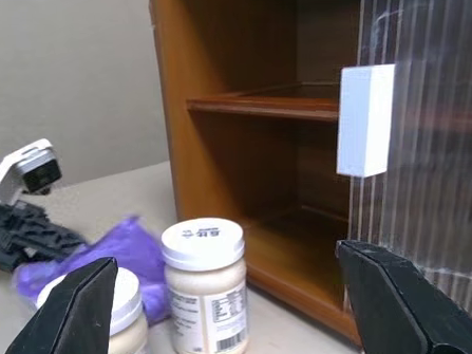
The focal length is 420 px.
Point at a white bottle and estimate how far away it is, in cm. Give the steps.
Location: (203, 248)
Endpoints: (170, 295), (244, 289)
Span in the image = sqrt((244 - 170)^2 + (295 - 289)^2) = 74 px
Real span ≈ 4.8 cm
Distance = focal length * real span / span in the image = 420 * 4.8 / 74 = 27.2 cm
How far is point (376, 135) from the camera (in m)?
0.205
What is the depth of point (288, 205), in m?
0.490
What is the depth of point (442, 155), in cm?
19.5
